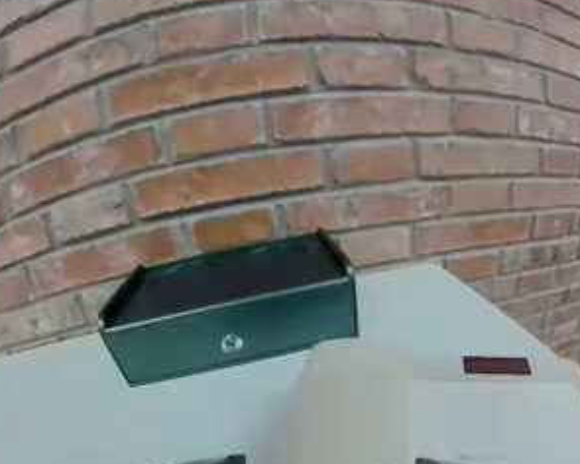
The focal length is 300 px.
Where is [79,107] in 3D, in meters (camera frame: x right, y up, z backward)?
(-0.248, 0.160, -0.329)

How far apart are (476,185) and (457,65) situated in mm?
176

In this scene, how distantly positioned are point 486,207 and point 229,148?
391mm

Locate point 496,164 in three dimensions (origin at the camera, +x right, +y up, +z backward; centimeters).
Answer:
(31.3, 12.2, -41.1)

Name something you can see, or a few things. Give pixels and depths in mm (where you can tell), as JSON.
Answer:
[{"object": "handset", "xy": [329, 404]}, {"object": "dark green box", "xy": [225, 303], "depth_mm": 260}, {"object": "brick wall", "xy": [280, 71], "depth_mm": 351}]

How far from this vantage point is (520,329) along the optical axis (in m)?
0.260

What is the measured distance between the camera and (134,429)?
0.716 feet

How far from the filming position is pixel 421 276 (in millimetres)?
405

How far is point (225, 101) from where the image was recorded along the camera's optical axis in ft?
1.154

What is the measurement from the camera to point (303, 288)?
267mm

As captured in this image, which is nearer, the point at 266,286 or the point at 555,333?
the point at 266,286

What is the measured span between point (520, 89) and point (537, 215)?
221 millimetres

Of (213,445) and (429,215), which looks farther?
(429,215)

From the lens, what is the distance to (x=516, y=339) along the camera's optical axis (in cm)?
24.9

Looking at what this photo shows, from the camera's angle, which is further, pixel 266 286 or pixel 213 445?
pixel 266 286

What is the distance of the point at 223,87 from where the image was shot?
0.347 metres

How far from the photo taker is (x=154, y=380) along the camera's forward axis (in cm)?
26.9

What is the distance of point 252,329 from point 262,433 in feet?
0.319
